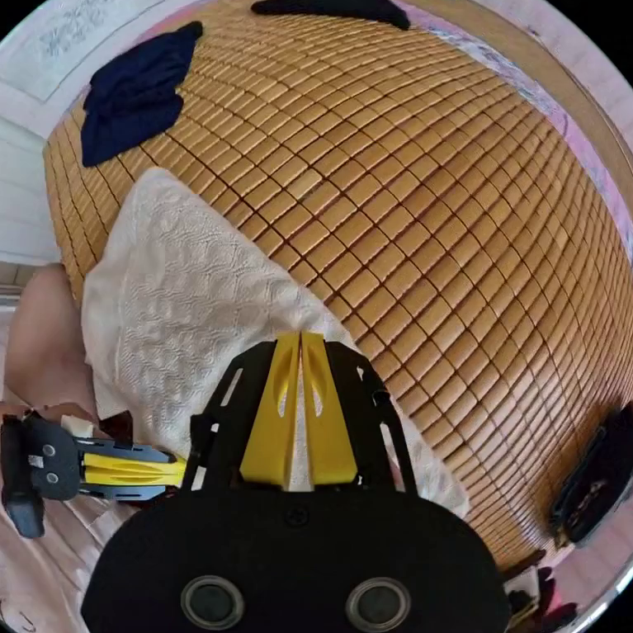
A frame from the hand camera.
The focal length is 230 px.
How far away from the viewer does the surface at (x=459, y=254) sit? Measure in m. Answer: Roughly 0.214m
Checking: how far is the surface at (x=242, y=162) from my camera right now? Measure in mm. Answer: Roughly 223mm
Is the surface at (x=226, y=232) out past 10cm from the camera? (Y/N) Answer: Y
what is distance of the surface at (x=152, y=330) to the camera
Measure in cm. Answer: Roughly 21.0cm
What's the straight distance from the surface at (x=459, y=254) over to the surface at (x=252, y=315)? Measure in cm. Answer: Roughly 21.6cm
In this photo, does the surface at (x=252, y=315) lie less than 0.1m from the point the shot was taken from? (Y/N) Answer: N
